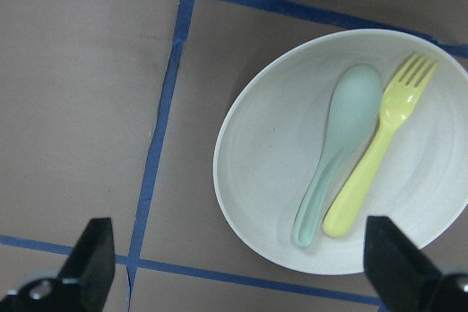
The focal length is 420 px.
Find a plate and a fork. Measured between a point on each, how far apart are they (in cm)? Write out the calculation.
Plate: pixel (271, 134), depth ≈ 32.2 cm
Fork: pixel (403, 93), depth ≈ 30.0 cm
Offset in the image plane ≈ 9.6 cm
Depth offset = 32.2 − 30.0 = 2.2 cm
Distance = √(offset in the image plane² + depth offset²) = √(9.6² + 2.2²) = 9.8 cm
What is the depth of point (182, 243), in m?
0.359
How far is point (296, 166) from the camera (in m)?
0.334
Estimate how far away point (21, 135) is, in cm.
31.8
